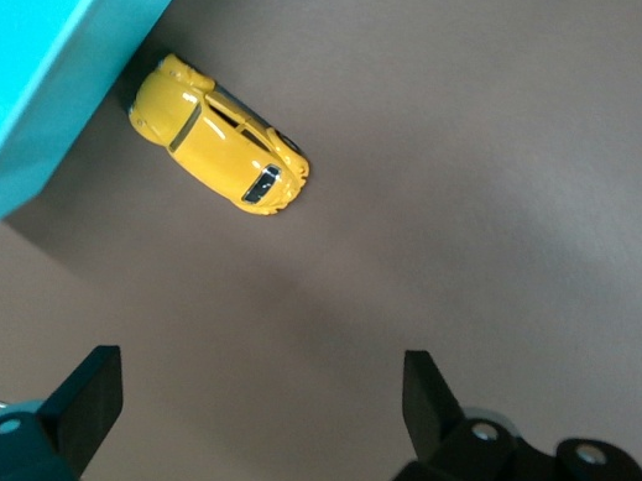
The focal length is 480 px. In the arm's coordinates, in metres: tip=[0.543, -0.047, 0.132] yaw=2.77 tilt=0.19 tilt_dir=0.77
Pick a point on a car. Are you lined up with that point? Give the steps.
Car: pixel (218, 150)
Going straight down, the gripper lands at: (294, 237)
Offset right in the picture ≈ -0.038 m
Offset up in the picture ≈ 0.061 m
Picture right, in the arm's axes = (cos(yaw), sin(yaw)) = (cos(2.77), sin(2.77)) = (-0.932, 0.363)
Picture up, in the arm's axes = (-sin(yaw), cos(yaw)) = (-0.363, -0.932)
Move = offset right · picture right + offset up · picture up = -0.038 · (-0.932, 0.363) + 0.061 · (-0.363, -0.932) = (0.013, -0.071) m
New position = tip + move = (0.543, -0.047) + (0.013, -0.071) = (0.556, -0.118) m
Length of the move = √(0.013² + (-0.071)²) = 0.072 m
Lined up (within 0.02 m)? 0.072 ≥ 0.02, so no
